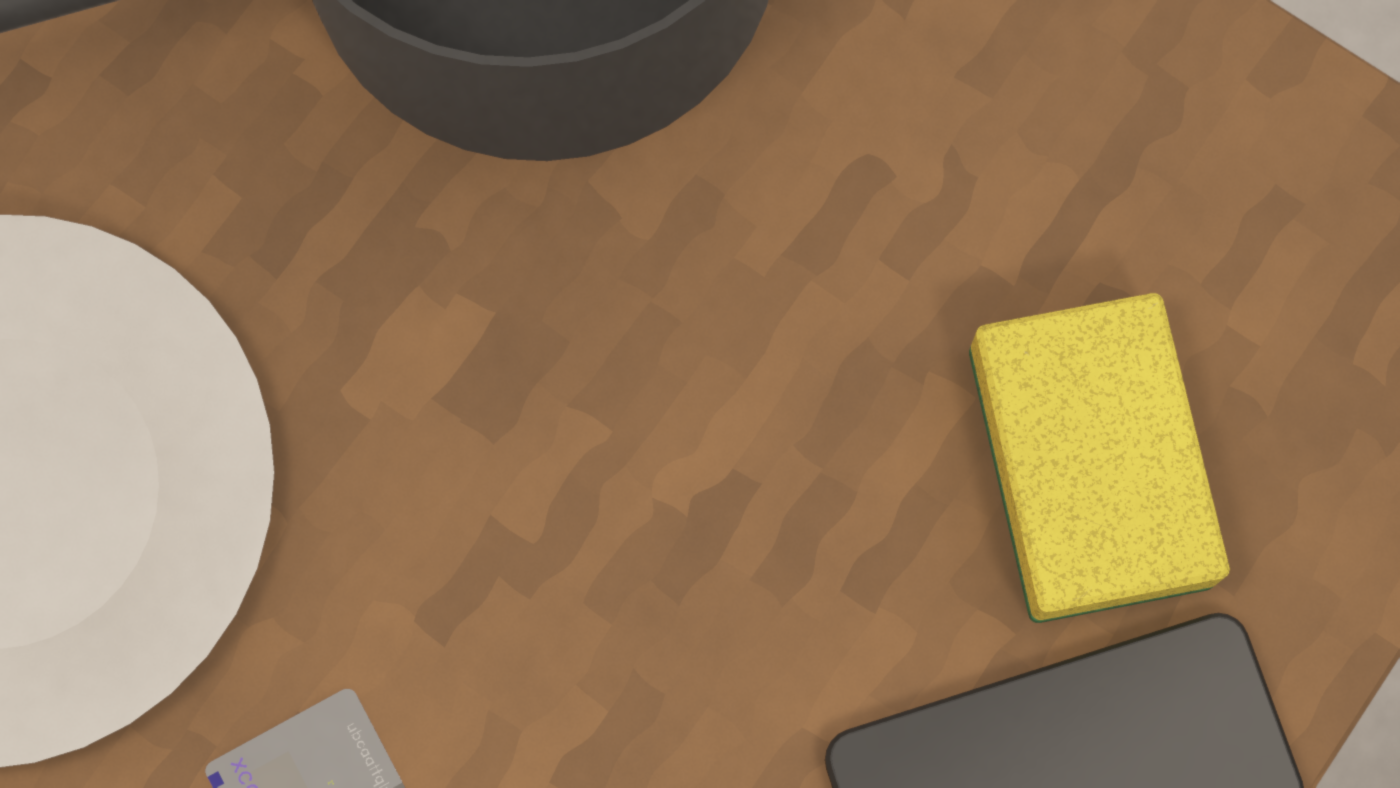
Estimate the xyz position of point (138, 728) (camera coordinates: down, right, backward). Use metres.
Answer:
(0.108, -0.182, -0.810)

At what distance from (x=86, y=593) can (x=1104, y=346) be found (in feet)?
1.119

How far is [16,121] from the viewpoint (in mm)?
860

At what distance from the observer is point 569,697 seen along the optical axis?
0.813 meters

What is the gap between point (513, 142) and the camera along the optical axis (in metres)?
0.838

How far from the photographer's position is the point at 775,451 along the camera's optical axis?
32.77 inches

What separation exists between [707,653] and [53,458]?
225 mm

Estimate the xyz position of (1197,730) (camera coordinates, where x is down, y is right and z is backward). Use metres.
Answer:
(0.108, 0.159, -0.802)

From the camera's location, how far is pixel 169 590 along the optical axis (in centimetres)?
81.0

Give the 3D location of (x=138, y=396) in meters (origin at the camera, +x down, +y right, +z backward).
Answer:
(0.001, -0.186, -0.831)

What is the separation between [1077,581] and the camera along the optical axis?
0.795 m

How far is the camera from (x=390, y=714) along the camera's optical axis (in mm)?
811

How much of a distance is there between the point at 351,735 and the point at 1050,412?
0.816ft

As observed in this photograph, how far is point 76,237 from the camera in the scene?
834 mm

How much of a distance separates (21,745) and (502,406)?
18.9 centimetres

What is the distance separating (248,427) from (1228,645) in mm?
326

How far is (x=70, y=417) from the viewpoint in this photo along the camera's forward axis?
2.726 feet

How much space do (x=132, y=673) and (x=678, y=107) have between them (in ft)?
0.852
